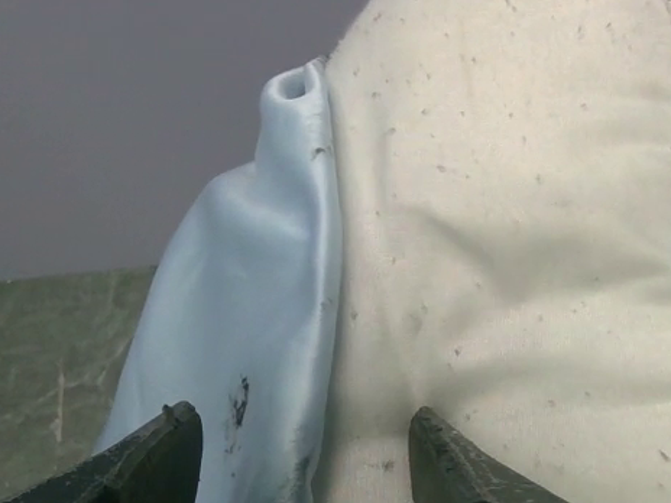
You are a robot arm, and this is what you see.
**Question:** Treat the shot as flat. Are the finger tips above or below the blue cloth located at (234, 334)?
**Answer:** Below.

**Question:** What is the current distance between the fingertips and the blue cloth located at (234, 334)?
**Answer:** 2.7 cm.

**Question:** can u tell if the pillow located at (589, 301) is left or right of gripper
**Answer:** Right.

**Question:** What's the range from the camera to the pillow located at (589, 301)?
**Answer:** 14.3 cm.

